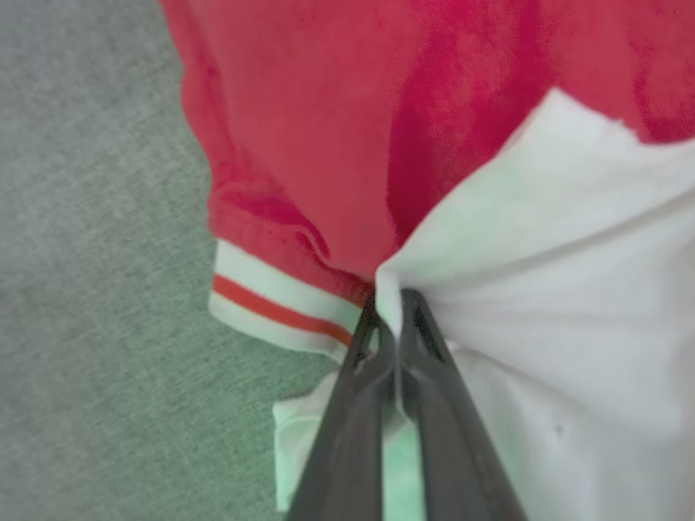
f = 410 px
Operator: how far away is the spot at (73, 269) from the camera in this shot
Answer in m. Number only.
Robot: 0.107
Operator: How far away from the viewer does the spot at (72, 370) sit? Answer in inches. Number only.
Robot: 4.4
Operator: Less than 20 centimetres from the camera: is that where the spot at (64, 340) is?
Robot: yep
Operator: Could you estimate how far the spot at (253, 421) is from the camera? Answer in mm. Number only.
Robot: 106
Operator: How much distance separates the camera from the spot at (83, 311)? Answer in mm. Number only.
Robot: 109
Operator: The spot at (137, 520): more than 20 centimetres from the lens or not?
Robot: nope
